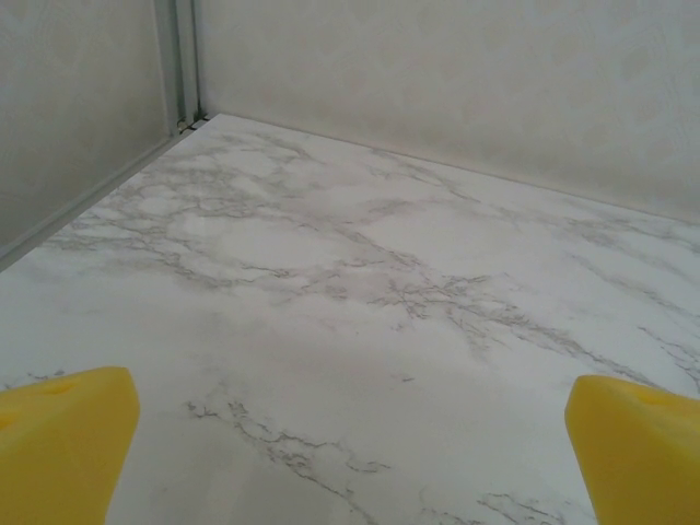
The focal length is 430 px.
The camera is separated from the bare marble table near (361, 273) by 11.6 in.
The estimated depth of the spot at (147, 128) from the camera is 17.3 in.
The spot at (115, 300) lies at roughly 9.6 in from the camera.
